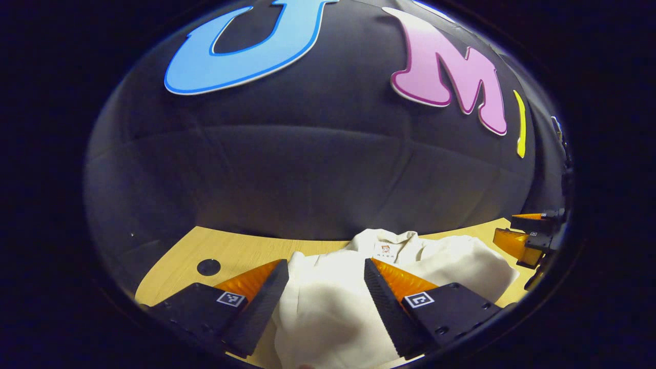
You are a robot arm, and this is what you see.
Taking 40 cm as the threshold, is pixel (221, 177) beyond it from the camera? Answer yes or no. No
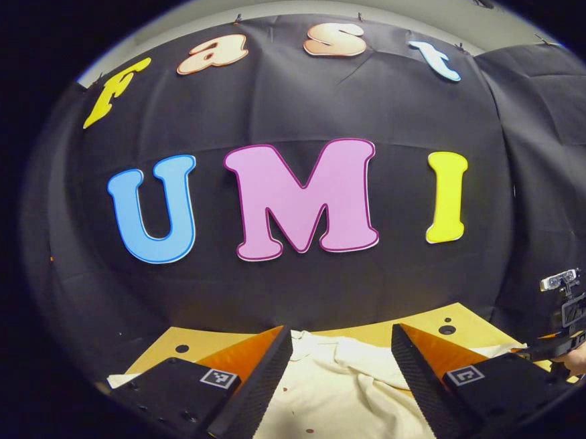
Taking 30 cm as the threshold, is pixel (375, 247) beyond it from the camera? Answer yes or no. Yes
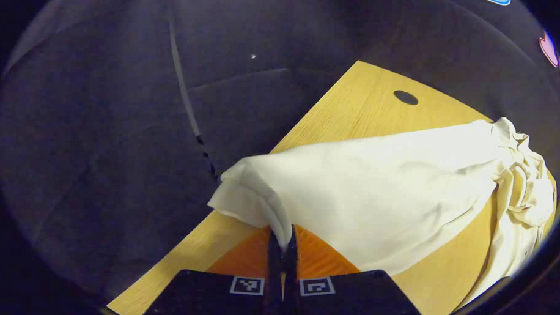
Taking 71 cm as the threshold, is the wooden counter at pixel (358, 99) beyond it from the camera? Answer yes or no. No
